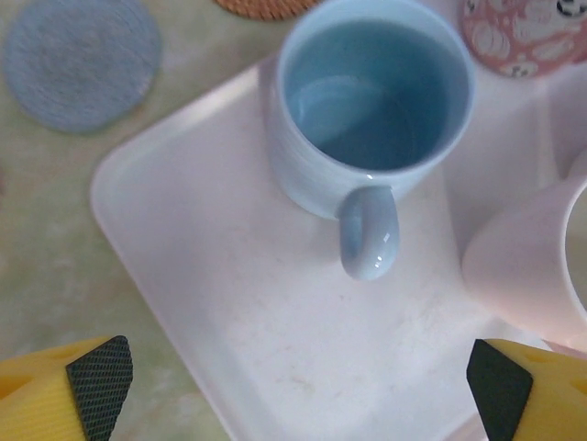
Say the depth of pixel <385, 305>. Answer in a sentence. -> The camera's distance to pixel <385, 305> comes out to 228 mm.
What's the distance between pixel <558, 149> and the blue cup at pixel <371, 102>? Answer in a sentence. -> Pixel <558, 149> and the blue cup at pixel <371, 102> are 136 mm apart.
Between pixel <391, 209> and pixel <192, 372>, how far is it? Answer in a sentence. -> The Euclidean distance from pixel <192, 372> to pixel <391, 209> measures 151 mm.
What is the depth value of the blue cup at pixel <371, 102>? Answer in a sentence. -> From the look of it, the blue cup at pixel <371, 102> is 238 mm from the camera.
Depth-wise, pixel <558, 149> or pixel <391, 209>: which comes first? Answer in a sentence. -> Measured from the camera, the closer of pixel <558, 149> and pixel <391, 209> is pixel <391, 209>.
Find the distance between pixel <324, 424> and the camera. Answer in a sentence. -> The range from the camera to pixel <324, 424> is 215 mm.
